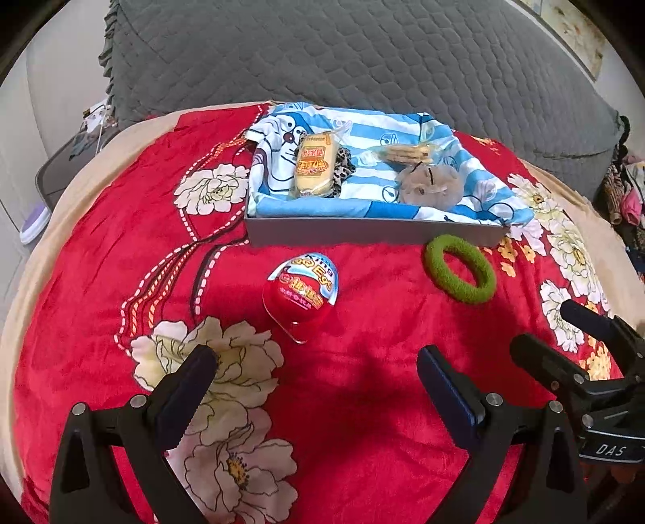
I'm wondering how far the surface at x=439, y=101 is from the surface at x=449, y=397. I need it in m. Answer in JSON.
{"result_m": 0.710}
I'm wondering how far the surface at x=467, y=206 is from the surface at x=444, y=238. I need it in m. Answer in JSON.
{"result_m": 0.109}
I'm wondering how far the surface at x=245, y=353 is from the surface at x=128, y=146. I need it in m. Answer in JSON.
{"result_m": 0.467}
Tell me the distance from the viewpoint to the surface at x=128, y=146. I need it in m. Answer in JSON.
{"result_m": 0.327}
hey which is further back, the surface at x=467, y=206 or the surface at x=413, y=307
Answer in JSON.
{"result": "surface at x=467, y=206"}
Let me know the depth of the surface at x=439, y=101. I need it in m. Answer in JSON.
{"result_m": 0.486}
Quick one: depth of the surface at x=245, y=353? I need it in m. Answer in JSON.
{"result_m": 0.169}
